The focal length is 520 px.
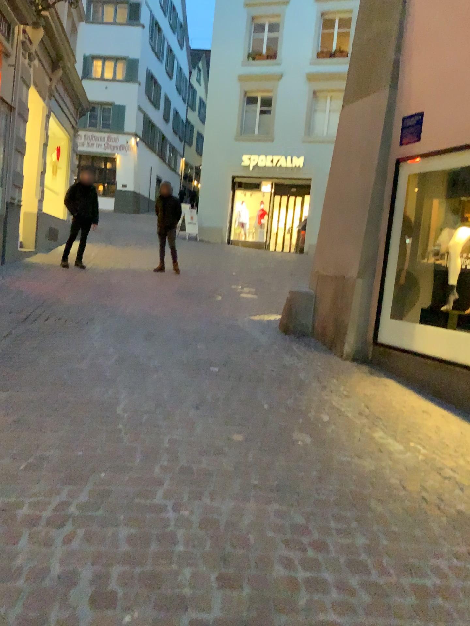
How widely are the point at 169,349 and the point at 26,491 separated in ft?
8.49

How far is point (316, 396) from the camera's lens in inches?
160

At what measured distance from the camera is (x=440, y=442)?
3535 mm

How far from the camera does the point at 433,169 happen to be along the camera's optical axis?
462cm

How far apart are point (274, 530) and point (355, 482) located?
751mm

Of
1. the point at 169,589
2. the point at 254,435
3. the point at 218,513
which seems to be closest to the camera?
the point at 169,589

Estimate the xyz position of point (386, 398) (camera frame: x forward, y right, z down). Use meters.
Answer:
(4.30, 1.27, 0.77)

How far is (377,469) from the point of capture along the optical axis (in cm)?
298

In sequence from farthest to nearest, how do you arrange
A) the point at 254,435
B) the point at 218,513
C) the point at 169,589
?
the point at 254,435, the point at 218,513, the point at 169,589

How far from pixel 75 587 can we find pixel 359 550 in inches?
45.7

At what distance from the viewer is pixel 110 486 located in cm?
233

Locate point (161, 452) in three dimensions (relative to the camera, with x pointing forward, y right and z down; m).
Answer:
(2.74, -0.38, 0.77)

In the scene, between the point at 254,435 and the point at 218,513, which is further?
the point at 254,435

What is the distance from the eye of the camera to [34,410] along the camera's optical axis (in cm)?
305

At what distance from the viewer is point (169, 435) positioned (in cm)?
297

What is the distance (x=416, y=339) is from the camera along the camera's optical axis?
4641mm

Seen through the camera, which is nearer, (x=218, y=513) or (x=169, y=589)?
(x=169, y=589)

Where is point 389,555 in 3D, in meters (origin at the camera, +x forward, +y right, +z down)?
(2.19, 0.66, 1.05)

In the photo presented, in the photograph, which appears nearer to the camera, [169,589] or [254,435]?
[169,589]

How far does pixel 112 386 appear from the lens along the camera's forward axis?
11.9 ft

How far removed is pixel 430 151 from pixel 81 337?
3.56 metres

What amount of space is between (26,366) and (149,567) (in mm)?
2385

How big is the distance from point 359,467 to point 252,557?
1.17m
